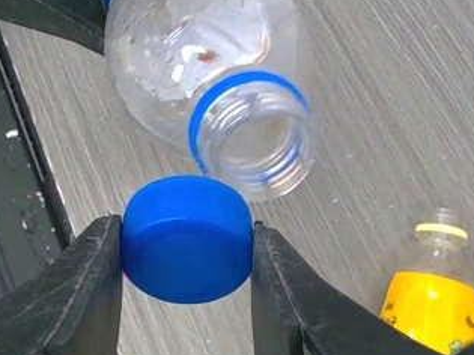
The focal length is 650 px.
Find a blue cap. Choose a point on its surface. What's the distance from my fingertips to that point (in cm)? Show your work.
Where the fingertips would meet: at (185, 235), depth ≈ 14.9 cm
Blue cap: at (188, 220), depth ≈ 13.5 cm
Forward = object depth - fingertip depth = 13.5 - 14.9 = -1.4 cm
Right of the fingertips ≈ 0.1 cm
Down from the fingertips ≈ -0.5 cm
Total distance = √(forward² + right² + down²) = √((-1.4)² + 0.1² + (-0.5)²) = 1.5 cm
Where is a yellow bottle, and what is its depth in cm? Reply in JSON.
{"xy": [432, 298], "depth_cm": 36.3}
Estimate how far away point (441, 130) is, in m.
0.439
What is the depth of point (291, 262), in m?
0.113
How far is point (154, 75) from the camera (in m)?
0.174
